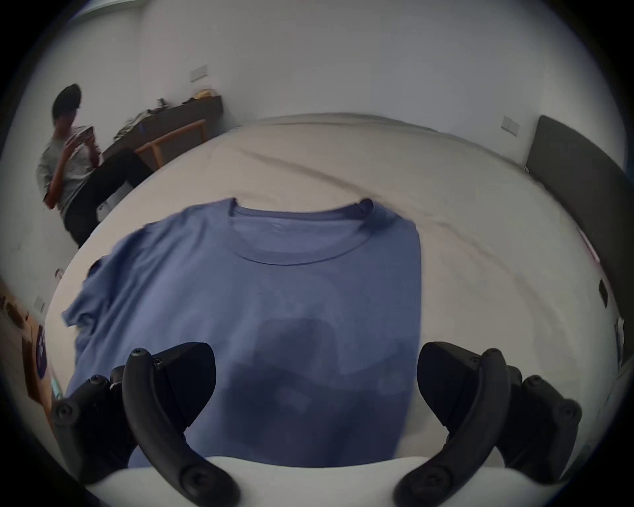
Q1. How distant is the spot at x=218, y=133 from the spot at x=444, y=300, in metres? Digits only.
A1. 1.609

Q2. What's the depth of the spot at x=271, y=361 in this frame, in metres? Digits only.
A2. 0.105

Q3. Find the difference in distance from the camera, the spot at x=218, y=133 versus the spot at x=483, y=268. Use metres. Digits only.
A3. 0.948

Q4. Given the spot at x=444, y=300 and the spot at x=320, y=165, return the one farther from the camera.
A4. spot at x=320, y=165

